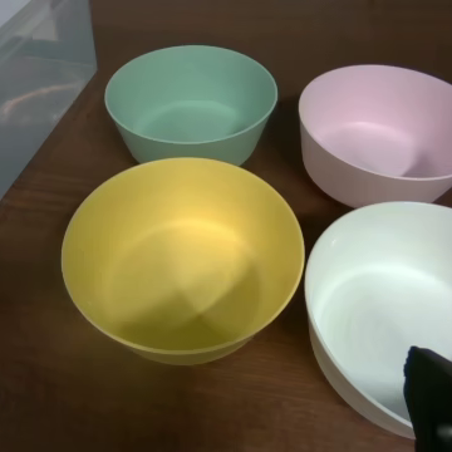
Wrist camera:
[request] After a left-right mirror of this image, would the pink bowl at (398, 133) sit in the left or right half?
a) right b) left
[reply] b) left
[request] To drag the pink bowl at (398, 133) toward the centre of the photo, which way should it be pulled, left or right?
a) left b) right
[reply] a) left
